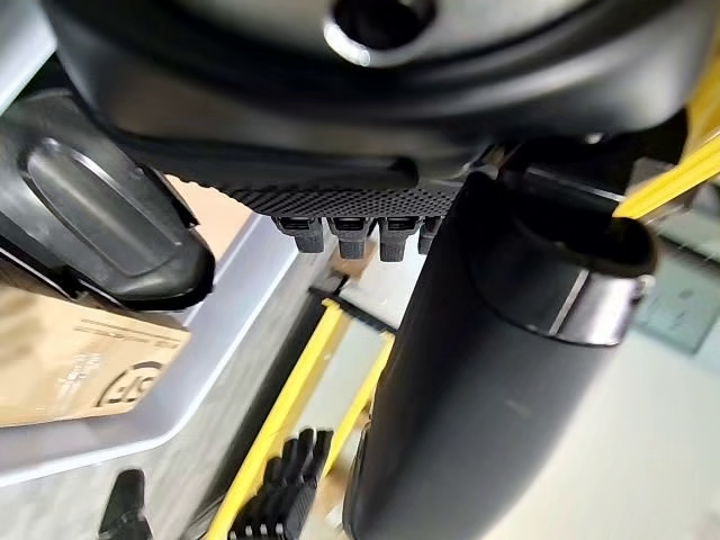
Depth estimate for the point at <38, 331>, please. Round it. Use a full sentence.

Relative to the camera, the point at <38, 331> sits at a depth of 32 centimetres.

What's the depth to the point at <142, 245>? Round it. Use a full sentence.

Measured from the camera, the point at <142, 245> is 39 centimetres away.

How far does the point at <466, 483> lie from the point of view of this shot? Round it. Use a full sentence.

The distance from the camera to the point at <466, 483> is 7 centimetres.

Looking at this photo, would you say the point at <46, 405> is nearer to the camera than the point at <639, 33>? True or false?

False

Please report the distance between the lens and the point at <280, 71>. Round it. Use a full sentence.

The camera is separated from the point at <280, 71> by 5 centimetres.

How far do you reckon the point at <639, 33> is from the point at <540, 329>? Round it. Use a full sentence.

As the crow flies, the point at <639, 33> to the point at <540, 329> is 4 centimetres.

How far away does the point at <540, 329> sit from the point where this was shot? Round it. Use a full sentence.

By my estimate, the point at <540, 329> is 5 centimetres from the camera.

